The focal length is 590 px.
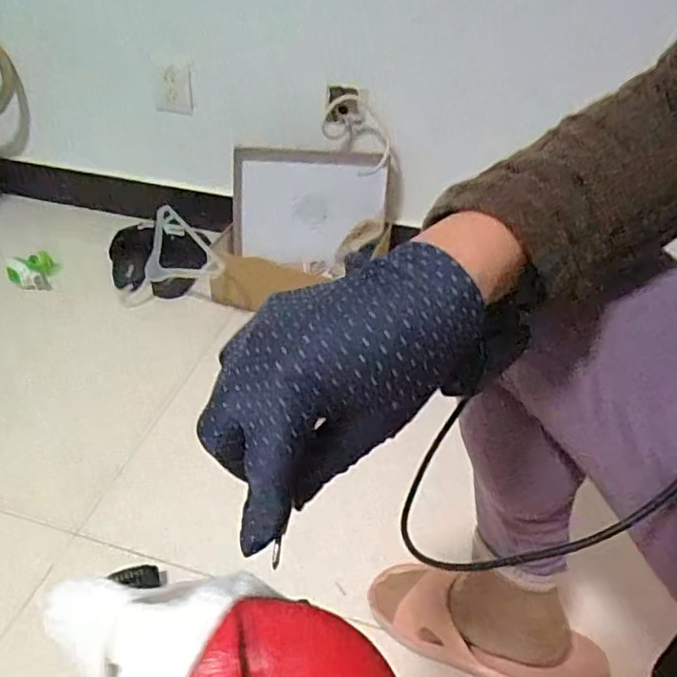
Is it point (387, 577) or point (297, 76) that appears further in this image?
point (297, 76)

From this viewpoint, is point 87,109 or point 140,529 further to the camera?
point 87,109

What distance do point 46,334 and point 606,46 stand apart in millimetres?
1124

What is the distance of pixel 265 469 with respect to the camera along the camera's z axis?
0.238m

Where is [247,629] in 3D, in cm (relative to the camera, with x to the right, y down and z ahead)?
(-2.9, 9.4, 19.0)

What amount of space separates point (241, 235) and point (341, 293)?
1103 millimetres

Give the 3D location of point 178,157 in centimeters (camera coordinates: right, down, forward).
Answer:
(-40.7, -46.1, 150.2)

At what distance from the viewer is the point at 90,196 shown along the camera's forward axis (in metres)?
1.536

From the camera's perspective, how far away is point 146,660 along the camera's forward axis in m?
0.186

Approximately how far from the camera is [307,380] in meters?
0.226

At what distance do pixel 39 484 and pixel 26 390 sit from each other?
0.200 m

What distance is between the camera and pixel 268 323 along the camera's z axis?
0.246m

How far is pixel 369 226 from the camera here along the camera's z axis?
1349 mm

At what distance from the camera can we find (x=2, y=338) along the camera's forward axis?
115.5 centimetres

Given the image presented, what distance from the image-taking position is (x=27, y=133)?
1.505 metres

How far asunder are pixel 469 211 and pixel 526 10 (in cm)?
75.8

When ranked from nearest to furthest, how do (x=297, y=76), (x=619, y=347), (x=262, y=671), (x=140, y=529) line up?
(x=262, y=671) → (x=619, y=347) → (x=140, y=529) → (x=297, y=76)

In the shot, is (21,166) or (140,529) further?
(21,166)

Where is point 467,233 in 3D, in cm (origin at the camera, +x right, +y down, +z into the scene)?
(5.9, -4.8, 27.4)

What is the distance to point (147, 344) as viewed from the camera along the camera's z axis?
123.0 centimetres

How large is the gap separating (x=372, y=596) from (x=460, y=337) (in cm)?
58.0

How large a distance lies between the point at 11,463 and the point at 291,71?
97.1cm

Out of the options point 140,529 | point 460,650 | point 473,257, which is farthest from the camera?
point 140,529
